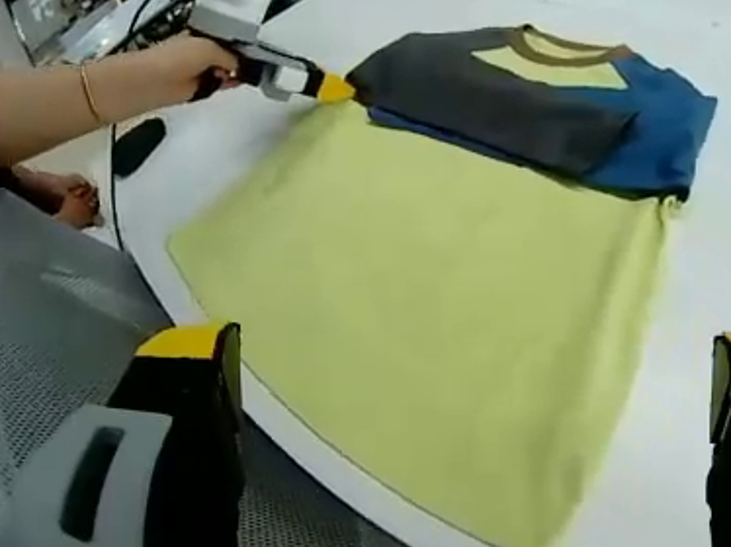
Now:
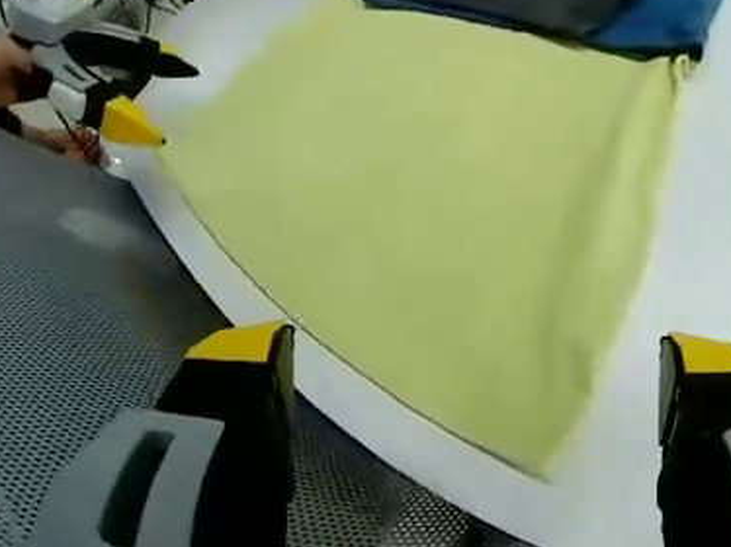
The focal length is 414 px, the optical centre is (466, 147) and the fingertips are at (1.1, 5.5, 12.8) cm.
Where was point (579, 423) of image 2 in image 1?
[570, 523]
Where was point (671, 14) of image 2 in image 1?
[662, 149]
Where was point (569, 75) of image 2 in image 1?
[564, 217]
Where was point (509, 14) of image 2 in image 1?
[509, 146]
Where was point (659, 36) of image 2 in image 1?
[650, 175]
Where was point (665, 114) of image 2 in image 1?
[653, 259]
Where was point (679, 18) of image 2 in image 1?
[669, 154]
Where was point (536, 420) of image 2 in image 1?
[528, 518]
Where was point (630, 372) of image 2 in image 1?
[613, 481]
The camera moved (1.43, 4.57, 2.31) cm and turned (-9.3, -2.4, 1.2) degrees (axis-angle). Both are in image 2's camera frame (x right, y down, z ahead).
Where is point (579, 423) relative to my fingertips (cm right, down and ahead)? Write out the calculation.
Match in image 1: (570, 523)
Lens distortion: too large to triangulate
Estimated depth ≈ 13.1 cm
Right of the camera ≈ 4.4 cm
Down from the camera ≈ 10.8 cm
Offset = (right, down, depth) - fingertips = (4.4, 10.8, 13.1) - (1.1, 5.5, 12.8) = (3.3, 5.3, 0.3) cm
Between the fingers? no
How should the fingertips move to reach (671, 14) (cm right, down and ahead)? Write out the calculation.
Match in image 1: (662, 149)
Lens distortion: too large to triangulate
Estimated depth ≈ 26.0 cm
Right of the camera ≈ 14.7 cm
Down from the camera ≈ -9.6 cm
Offset = (right, down, depth) - fingertips = (14.7, -9.6, 26.0) - (1.1, 5.5, 12.8) = (13.6, -15.1, 13.2) cm
Between the fingers? no
